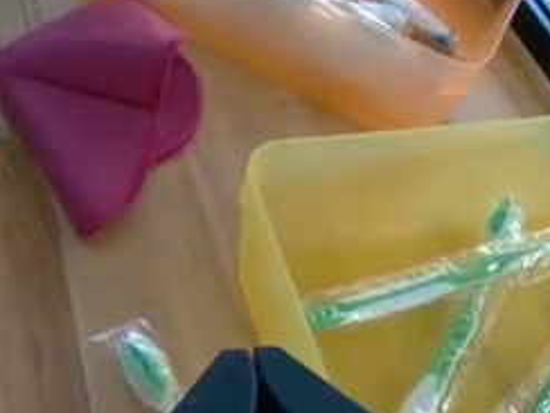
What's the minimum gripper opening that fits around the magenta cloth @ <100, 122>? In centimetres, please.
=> approx. 9.7 cm
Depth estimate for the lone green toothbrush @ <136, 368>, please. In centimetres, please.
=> approx. 29.1 cm
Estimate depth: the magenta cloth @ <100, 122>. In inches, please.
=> approx. 14.4 in
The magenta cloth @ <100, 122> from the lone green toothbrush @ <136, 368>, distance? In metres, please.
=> approx. 0.136 m
